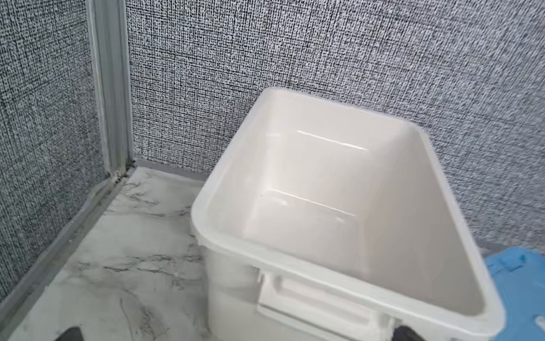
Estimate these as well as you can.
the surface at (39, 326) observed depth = 30.3 centimeters
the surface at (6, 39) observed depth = 29.8 centimeters
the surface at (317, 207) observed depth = 56.1 centimeters
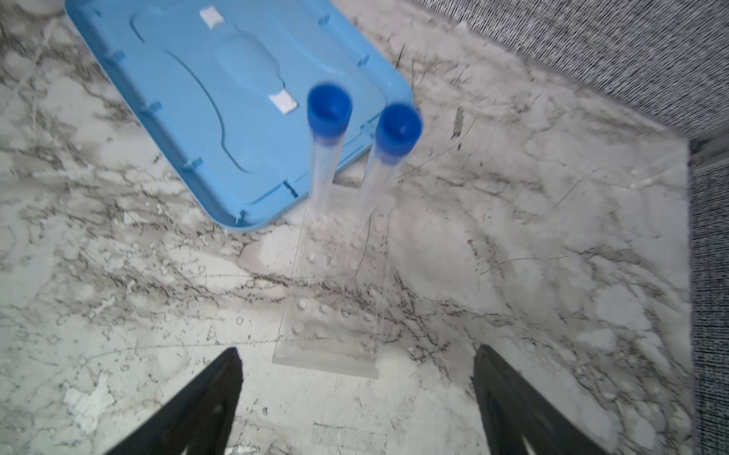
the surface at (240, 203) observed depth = 23.5 centimeters
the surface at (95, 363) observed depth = 18.9 centimeters
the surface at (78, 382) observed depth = 18.4 centimeters
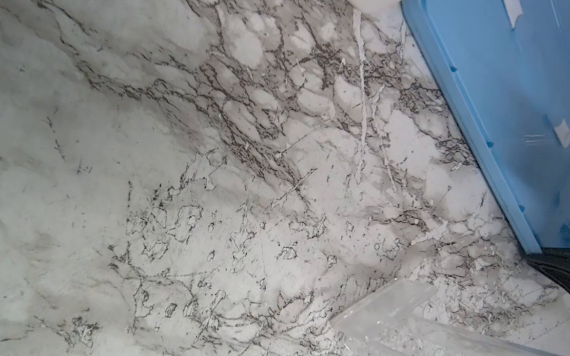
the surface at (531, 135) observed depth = 39.3 centimeters
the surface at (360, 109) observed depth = 28.5 centimeters
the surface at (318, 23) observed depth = 26.9 centimeters
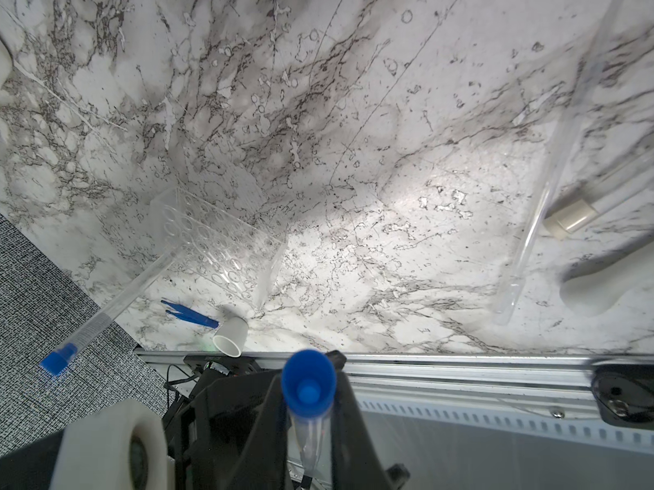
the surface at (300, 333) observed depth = 36.2 centimeters
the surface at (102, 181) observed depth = 30.6 centimeters
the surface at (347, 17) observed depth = 15.4 centimeters
